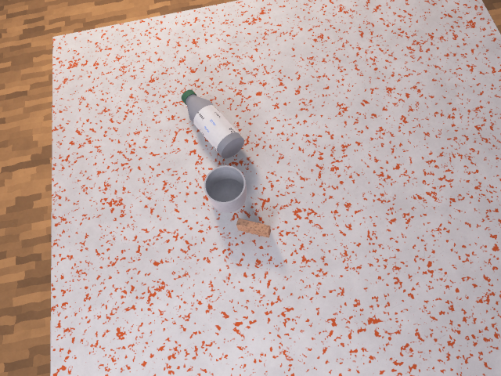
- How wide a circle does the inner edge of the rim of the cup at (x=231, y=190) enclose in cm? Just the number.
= 7
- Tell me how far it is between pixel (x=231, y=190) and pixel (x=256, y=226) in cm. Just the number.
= 10
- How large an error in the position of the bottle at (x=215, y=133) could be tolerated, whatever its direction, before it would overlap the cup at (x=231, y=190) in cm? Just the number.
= 3
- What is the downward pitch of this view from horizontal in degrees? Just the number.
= 65
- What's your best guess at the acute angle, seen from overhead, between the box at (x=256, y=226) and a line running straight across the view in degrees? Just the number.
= 16
